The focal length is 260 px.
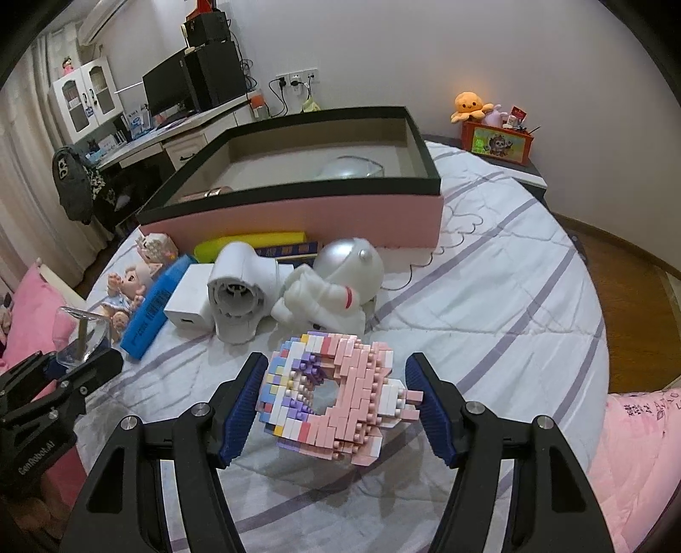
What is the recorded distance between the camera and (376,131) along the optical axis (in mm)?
318

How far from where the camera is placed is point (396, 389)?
0.286ft

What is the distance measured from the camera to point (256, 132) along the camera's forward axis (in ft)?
1.104

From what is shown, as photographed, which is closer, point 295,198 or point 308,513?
point 308,513

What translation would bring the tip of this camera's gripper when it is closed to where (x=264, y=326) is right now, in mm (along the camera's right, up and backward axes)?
(-47, 14, -39)

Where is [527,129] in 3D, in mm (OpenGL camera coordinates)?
(973, 824, -860)

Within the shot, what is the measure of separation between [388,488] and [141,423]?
10.9cm

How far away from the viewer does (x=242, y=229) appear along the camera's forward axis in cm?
20.1

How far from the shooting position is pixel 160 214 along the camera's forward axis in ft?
0.644

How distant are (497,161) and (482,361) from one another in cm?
116.9

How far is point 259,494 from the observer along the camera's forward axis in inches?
3.97

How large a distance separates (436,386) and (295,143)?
381mm

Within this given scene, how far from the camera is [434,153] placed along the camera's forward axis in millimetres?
292

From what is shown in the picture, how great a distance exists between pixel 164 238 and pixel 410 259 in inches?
8.32

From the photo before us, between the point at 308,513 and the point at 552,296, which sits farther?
the point at 552,296

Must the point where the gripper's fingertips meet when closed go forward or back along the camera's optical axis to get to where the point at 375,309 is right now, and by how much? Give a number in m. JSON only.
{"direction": "forward", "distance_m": 0.035}

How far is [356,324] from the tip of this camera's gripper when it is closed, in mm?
23

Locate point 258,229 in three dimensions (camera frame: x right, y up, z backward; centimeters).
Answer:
(-6.1, 4.9, -19.9)

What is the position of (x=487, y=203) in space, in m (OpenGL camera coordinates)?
(0.150, 0.088, -0.218)

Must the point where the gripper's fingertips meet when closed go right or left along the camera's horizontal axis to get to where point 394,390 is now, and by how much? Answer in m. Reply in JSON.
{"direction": "right", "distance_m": 0.020}

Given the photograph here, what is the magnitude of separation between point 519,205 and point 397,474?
0.862 ft

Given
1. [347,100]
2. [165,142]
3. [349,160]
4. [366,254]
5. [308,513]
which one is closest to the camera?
[308,513]

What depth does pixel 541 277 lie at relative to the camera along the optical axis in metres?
0.157

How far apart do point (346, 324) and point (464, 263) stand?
0.349ft

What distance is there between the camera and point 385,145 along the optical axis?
0.319 meters

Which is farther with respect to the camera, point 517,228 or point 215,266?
point 517,228

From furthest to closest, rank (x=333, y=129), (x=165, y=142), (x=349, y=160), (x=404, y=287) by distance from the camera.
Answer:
(x=165, y=142)
(x=333, y=129)
(x=349, y=160)
(x=404, y=287)
